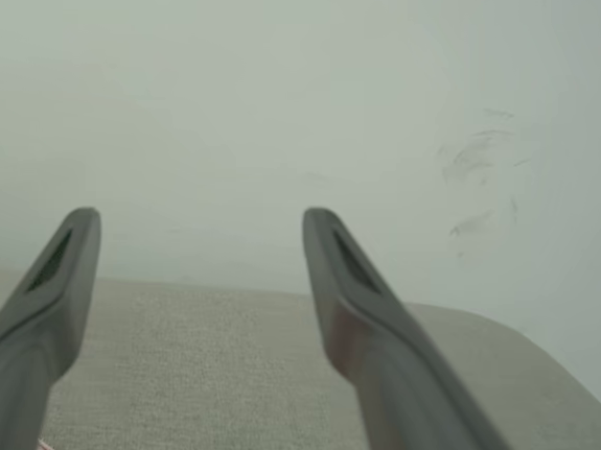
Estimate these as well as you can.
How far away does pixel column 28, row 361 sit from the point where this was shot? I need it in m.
It's about 0.070 m away.
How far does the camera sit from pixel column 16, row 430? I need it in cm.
Pixel column 16, row 430 sits about 6.5 cm away.
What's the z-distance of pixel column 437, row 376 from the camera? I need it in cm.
I'd estimate 7.5 cm.
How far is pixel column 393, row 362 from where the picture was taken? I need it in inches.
Depth: 3.0 in.
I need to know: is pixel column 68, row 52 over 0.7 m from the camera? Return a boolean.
False
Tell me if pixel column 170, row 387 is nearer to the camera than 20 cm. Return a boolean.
False
